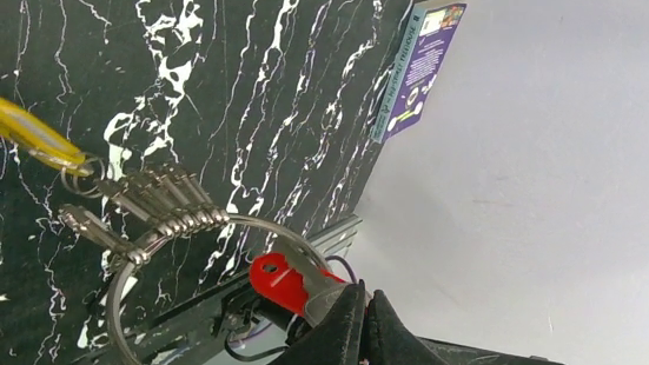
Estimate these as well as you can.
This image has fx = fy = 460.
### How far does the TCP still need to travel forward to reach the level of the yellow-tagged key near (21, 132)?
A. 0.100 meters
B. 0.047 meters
A

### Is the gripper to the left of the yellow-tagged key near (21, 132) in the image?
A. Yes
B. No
B

